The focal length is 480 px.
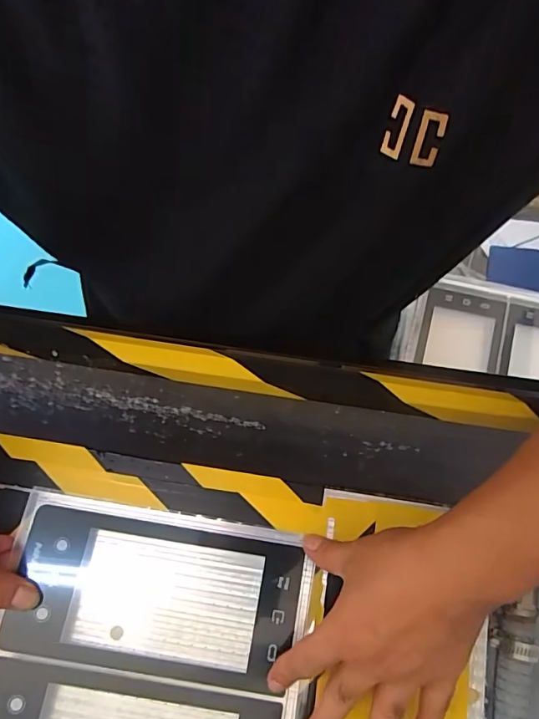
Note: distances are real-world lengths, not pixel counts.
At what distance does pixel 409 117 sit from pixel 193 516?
0.906ft

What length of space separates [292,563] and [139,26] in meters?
0.300

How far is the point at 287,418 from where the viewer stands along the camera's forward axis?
35.5cm

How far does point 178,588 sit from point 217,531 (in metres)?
0.050

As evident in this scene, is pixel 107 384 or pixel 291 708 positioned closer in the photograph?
pixel 291 708

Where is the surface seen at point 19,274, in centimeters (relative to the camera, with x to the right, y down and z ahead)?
(-30.8, -8.7, 64.1)

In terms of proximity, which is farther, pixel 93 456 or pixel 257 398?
pixel 93 456

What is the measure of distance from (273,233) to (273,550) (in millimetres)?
214

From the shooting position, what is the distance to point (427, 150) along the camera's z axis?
215mm

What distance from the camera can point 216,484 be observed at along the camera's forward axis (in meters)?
0.362

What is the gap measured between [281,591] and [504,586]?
161 mm

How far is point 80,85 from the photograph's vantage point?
231mm

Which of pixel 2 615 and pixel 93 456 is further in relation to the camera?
pixel 93 456

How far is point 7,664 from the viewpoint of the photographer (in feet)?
0.964

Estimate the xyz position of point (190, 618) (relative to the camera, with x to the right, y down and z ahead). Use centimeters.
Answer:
(-5.7, 18.9, 31.4)

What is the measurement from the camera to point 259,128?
22.5 cm

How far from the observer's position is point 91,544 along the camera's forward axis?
33.9 centimetres

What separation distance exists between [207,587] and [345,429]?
0.507 feet

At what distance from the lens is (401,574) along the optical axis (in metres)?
0.244

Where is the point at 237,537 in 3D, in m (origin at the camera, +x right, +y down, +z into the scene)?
(-0.024, 0.139, 0.341)

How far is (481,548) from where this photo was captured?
222 mm
